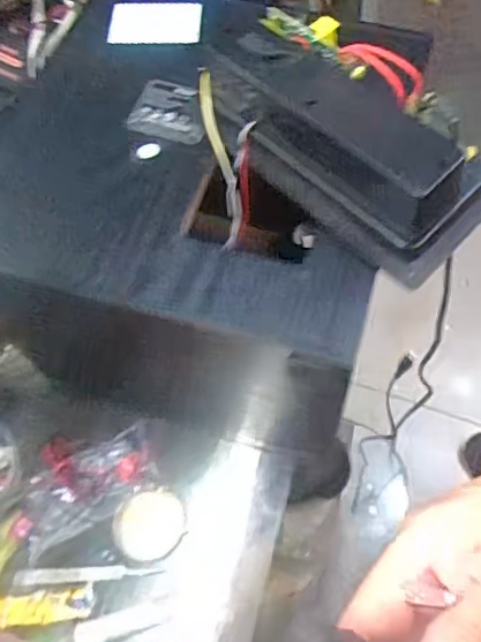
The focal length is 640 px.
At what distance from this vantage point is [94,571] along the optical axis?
0.557 metres

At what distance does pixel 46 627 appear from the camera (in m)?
0.544

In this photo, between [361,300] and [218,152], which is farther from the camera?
[218,152]

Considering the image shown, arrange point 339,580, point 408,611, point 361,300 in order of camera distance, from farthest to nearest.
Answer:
point 339,580, point 361,300, point 408,611

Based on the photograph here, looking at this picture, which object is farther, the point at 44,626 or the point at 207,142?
the point at 44,626

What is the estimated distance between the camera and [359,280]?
352 mm

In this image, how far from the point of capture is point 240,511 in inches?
22.74

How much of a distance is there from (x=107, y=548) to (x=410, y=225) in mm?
377

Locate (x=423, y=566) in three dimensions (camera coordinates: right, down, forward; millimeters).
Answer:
(76, 98, 274)

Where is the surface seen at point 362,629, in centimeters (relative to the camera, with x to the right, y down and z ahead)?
(5.0, 12.0, 27.1)

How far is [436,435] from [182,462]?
93.1 cm

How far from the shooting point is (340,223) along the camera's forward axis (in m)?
0.358

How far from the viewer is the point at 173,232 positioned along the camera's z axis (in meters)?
0.378

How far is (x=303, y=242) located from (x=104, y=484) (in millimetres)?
305

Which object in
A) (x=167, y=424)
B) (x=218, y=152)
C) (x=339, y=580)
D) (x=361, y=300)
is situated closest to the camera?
(x=361, y=300)

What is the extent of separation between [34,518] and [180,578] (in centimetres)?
12.8

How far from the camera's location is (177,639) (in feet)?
1.769

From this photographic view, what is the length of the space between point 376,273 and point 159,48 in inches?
9.24

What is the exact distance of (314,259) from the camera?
0.366 metres

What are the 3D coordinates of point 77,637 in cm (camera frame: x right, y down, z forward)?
(-11.8, 23.2, 53.5)

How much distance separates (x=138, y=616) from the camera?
543mm

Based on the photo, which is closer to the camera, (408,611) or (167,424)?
(408,611)
